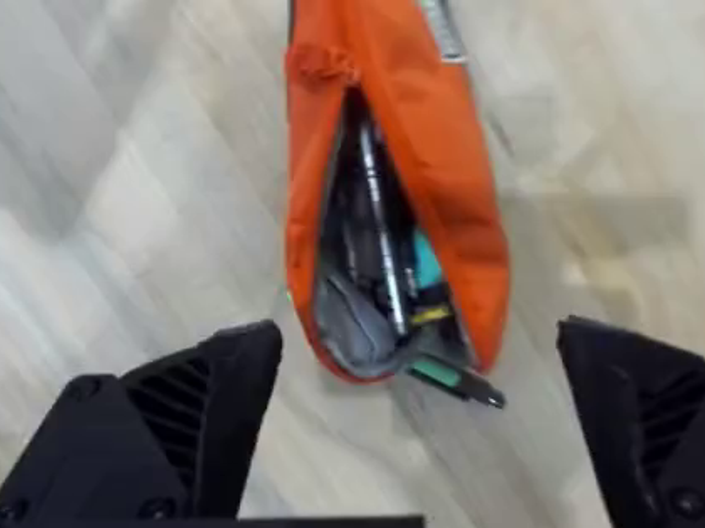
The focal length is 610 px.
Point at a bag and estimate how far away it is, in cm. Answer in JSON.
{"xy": [380, 91], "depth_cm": 25.8}
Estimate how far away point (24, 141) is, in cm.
35.6
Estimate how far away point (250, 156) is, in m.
0.354
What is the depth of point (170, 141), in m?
0.354
